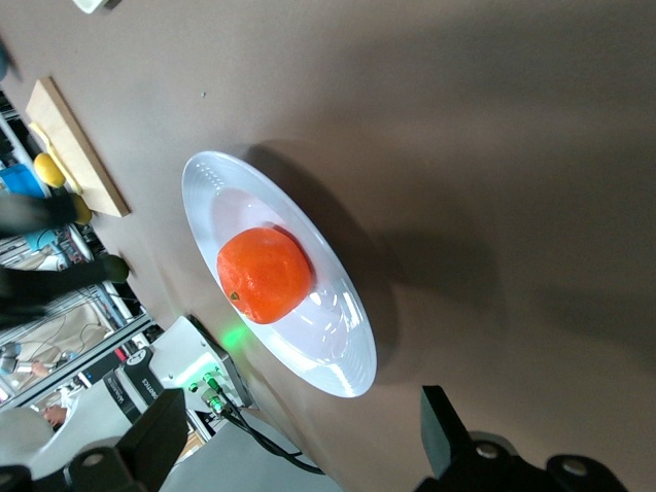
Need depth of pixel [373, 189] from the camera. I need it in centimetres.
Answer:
22.2
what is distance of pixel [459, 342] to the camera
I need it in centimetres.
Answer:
23.6
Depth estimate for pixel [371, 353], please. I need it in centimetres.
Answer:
24.9
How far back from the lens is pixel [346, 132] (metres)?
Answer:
0.215
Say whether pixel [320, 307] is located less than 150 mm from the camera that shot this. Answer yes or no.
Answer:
No
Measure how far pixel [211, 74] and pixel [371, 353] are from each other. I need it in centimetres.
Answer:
22.0
